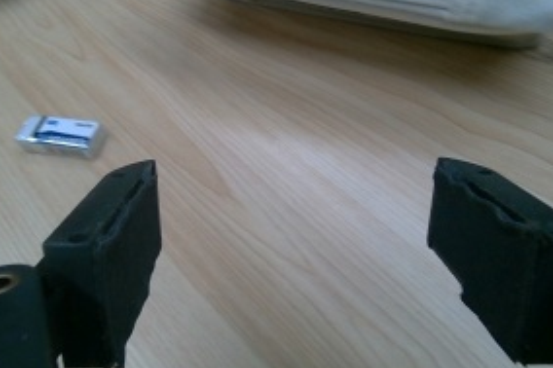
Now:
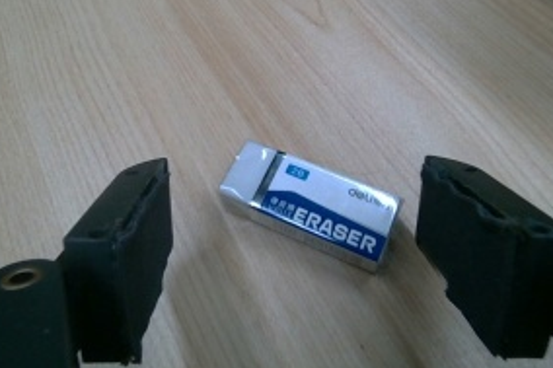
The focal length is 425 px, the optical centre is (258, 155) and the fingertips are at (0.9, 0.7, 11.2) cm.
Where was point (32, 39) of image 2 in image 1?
out of view
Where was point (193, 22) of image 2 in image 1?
[10, 70]
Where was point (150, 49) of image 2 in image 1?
out of view
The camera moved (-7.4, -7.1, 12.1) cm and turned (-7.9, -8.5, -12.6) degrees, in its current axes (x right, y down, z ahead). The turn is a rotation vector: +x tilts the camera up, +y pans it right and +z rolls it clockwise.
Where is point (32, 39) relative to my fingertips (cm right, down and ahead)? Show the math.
In image 1: out of view, so can't triangulate
Depth by eye ≈ 15.5 cm
Right of the camera = (x - centre x) × depth / focal length = (32 - 258) × 15.5 / 425 = -8.2 cm
Down from the camera = (y - centre y) × depth / focal length = (39 - 155) × 15.5 / 425 = -4.2 cm
Offset = (right, down, depth) - fingertips = (-8.2, -4.2, 15.5) - (0.9, 0.7, 11.2) = (-9.1, -4.9, 4.3) cm
Would closing now pinch that exact spot? no
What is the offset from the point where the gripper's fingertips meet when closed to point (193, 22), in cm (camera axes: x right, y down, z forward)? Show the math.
In image 1: (10, 70)
Lens distortion: small
Corrected for the turn = (10, 70) rotated by (7.9, 8.5, 12.6) degrees = (109, -30)
Disparity in x = 109 - 193 = -84 px
Pixels from centre = 109 - 258 = -149 px
Depth = (focal length × move right - pixels from centre × move ahead) / disparity = (425 × (-7.4) - (-149) × 12.1) / (-84) = (-3145 - (-1802.9)) / (-84) = -1342.1 / (-84) = 16.0 cm
Right of the camera = (x - centre x) × depth / focal length = (193 - 258) × 16.0 / 425 = -2.4 cm
Down from the camera = (y - centre y) × depth / focal length = (22 - 155) × 16.0 / 425 = -5.0 cm
Offset = (right, down, depth) - fingertips = (-2.4, -5.0, 16.0) - (0.9, 0.7, 11.2) = (-3.3, -5.7, 4.8) cm
Would closing now pinch that exact spot? no
